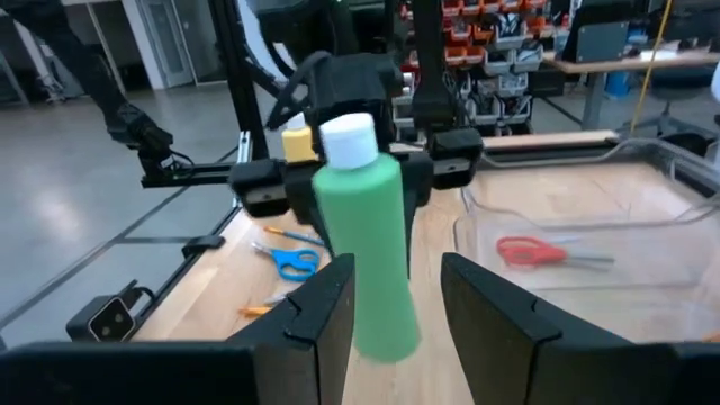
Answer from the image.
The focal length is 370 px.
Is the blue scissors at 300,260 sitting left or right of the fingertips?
Left, no doubt.
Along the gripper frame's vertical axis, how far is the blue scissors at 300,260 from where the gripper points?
You'd move 18.3 cm down.
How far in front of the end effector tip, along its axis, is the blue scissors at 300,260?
I'd say 32.8 cm.
